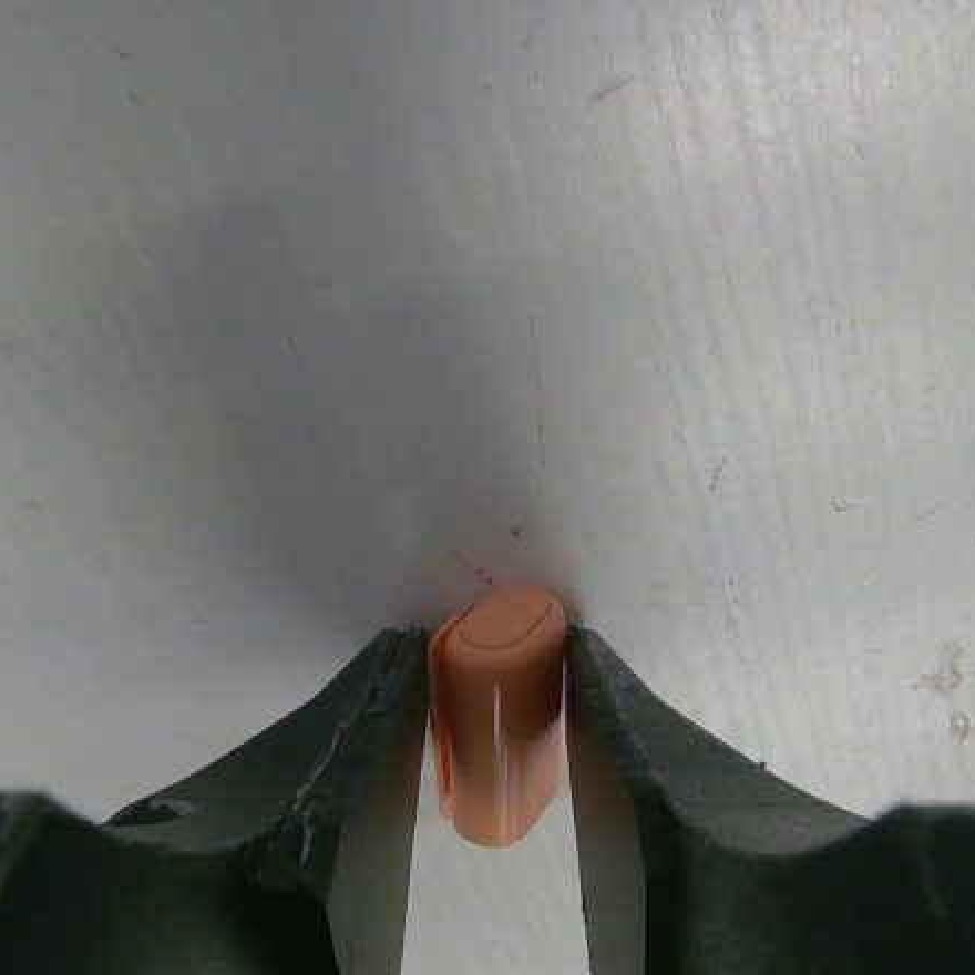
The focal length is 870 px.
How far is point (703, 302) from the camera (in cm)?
12.3
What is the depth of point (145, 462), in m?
0.135
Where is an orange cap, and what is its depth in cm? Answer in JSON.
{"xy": [495, 659], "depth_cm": 13.3}
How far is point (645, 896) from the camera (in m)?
0.066
